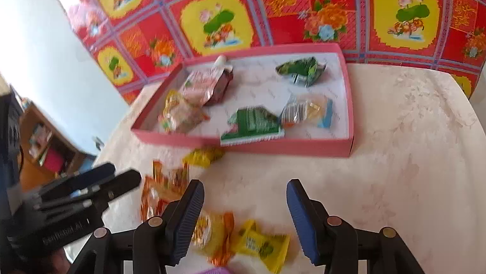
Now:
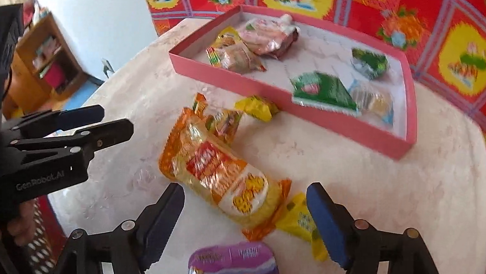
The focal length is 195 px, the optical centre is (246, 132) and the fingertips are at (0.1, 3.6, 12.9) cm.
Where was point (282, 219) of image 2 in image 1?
[236, 244]
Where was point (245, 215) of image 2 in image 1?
[201, 247]
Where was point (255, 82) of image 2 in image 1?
[194, 137]
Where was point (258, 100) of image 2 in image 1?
[198, 152]
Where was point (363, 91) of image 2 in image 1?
[294, 105]
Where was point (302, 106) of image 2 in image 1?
[231, 145]
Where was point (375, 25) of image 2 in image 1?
[299, 31]
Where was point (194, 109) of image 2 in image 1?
[154, 174]
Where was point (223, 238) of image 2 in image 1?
[193, 268]
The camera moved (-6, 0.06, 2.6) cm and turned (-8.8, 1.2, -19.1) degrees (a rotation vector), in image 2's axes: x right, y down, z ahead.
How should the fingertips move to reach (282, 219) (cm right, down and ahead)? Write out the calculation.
Same point in image 1: (236, 244)
Lens distortion: too large to triangulate
Estimated depth ≈ 12.1 cm
Right of the camera ≈ 2.4 cm
Down from the camera ≈ 5.8 cm
From the fingertips = (right, down, depth) - fingertips = (2.4, 5.8, 12.1) - (0.1, 3.6, 12.9) = (2.3, 2.2, -0.8) cm
Between the fingers? no
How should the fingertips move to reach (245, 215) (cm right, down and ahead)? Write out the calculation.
Same point in image 1: (201, 247)
Lens distortion: too large to triangulate
Estimated depth ≈ 11.3 cm
Right of the camera ≈ -0.1 cm
Down from the camera ≈ 5.1 cm
From the fingertips = (right, down, depth) - fingertips = (-0.1, 5.1, 11.3) - (0.1, 3.6, 12.9) = (-0.2, 1.5, -1.6) cm
Between the fingers? yes
